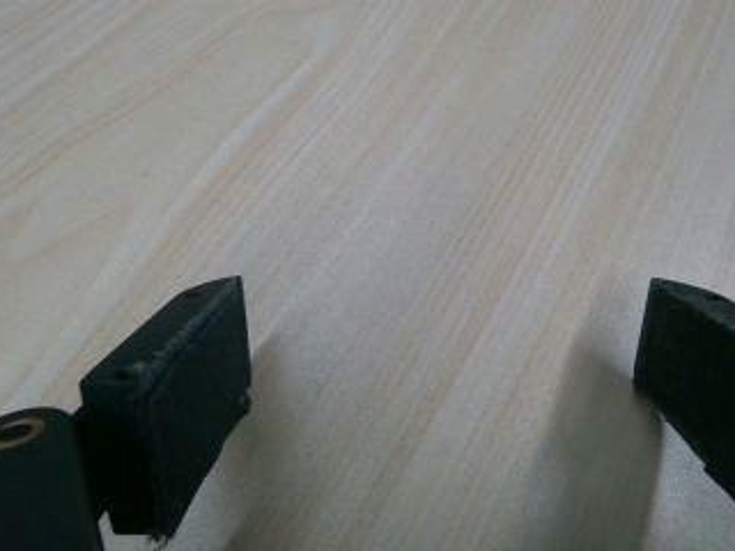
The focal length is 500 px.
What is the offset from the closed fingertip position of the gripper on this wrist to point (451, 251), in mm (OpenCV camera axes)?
(3, -13, 4)

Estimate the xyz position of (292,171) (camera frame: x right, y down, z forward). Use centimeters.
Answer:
(-1.9, -2.7, 13.0)

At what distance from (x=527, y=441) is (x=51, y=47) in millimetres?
176

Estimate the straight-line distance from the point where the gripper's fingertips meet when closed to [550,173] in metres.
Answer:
0.05

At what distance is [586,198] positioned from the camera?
0.400ft

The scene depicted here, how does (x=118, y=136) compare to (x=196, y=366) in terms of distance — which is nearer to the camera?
(x=196, y=366)

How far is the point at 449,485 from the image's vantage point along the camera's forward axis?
93mm

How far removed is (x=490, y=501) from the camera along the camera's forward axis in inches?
3.58

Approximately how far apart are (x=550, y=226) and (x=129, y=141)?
0.11 meters

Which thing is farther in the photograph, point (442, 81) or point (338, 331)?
point (442, 81)

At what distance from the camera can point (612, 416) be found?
0.10 m

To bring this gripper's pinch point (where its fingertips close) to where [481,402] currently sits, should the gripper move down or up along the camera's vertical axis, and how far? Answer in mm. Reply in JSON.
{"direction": "down", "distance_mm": 18}

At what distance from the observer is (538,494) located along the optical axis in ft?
0.30

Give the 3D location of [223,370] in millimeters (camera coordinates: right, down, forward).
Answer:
(-22, 15, 80)

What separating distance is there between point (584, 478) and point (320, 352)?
0.06m

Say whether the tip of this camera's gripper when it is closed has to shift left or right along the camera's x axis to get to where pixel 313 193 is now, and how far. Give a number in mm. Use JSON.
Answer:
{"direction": "left", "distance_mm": 30}

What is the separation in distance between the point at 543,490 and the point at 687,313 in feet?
0.14

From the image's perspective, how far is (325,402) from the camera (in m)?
0.10

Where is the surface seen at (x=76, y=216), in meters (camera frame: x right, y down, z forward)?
(-0.071, -0.014, 0.127)

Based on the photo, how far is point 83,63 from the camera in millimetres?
154

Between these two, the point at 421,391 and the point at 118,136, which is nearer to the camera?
the point at 421,391

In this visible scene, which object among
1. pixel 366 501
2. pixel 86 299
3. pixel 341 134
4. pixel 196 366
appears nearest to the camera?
pixel 196 366

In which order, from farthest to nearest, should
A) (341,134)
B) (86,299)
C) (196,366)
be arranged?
1. (341,134)
2. (86,299)
3. (196,366)

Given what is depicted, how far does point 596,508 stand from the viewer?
0.09m

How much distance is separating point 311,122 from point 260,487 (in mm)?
93

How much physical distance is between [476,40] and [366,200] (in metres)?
0.07

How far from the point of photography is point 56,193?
13.0 cm
